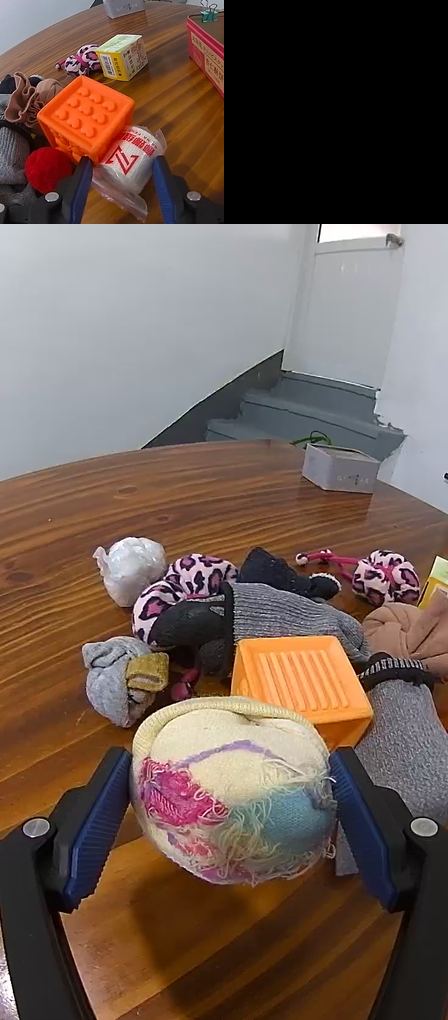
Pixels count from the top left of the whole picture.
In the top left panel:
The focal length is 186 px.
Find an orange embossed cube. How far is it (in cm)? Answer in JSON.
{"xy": [88, 116], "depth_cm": 12.5}
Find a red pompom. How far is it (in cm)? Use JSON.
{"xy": [48, 169], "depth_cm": 12.9}
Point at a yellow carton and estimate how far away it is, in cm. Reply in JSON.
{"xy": [122, 57], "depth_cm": 21.6}
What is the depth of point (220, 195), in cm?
11.3
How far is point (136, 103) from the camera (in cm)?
20.5
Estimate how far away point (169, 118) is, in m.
0.179
